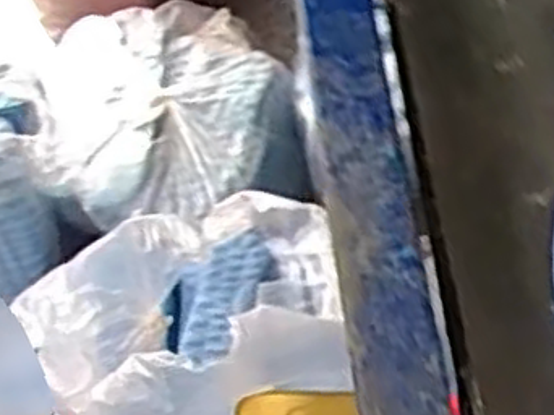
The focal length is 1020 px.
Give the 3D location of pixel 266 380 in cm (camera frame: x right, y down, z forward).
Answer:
(-0.9, 14.1, 83.2)

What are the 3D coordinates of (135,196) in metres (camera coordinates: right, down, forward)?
(-0.153, -0.010, 1.134)

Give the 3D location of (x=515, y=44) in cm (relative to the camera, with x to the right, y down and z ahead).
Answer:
(12.7, -8.7, 54.3)

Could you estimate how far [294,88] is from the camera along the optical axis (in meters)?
1.19

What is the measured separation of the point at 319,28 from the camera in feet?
1.84

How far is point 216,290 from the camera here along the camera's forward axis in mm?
1009

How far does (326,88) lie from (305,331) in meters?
0.35

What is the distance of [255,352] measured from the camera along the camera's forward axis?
2.668 ft

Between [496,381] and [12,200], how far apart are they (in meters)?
0.81

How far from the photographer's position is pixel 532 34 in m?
0.54

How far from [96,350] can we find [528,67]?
0.46 m

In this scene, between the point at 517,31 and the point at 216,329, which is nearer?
the point at 517,31

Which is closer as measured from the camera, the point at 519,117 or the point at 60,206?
the point at 519,117

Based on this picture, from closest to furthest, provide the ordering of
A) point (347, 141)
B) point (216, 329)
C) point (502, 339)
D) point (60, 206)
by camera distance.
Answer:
point (502, 339)
point (347, 141)
point (216, 329)
point (60, 206)

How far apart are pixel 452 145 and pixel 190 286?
530mm

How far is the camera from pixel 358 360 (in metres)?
0.45

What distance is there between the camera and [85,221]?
1.14 meters

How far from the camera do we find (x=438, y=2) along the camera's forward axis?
0.57 metres

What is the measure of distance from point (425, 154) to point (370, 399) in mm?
143

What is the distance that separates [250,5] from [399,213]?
3.541 ft

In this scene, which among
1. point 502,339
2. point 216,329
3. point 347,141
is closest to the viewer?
point 502,339

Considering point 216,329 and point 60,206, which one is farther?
point 60,206

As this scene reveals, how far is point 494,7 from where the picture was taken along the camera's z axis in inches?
21.90
